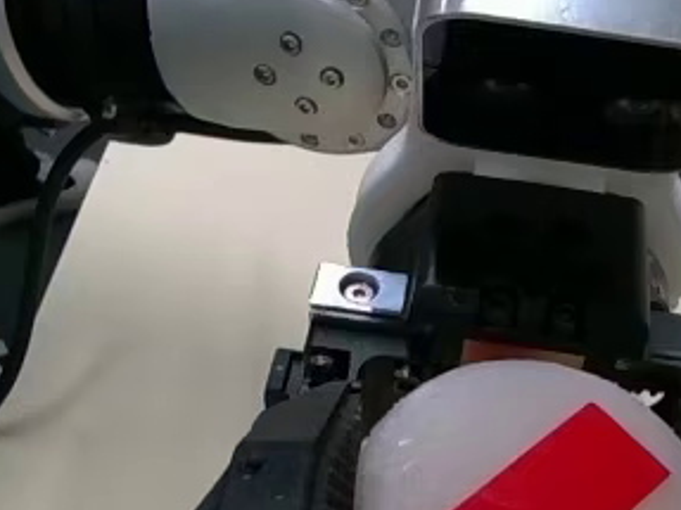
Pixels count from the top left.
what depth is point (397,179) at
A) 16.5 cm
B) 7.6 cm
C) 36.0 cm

A) 16.5 cm

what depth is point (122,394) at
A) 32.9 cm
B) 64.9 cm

A) 32.9 cm

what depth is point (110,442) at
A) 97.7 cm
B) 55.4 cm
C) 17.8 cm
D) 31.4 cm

D) 31.4 cm

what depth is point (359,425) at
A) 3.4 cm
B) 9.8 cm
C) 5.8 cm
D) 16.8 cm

B) 9.8 cm

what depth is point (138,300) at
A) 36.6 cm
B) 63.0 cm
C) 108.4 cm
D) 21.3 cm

A) 36.6 cm

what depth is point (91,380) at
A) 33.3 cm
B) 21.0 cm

A) 33.3 cm

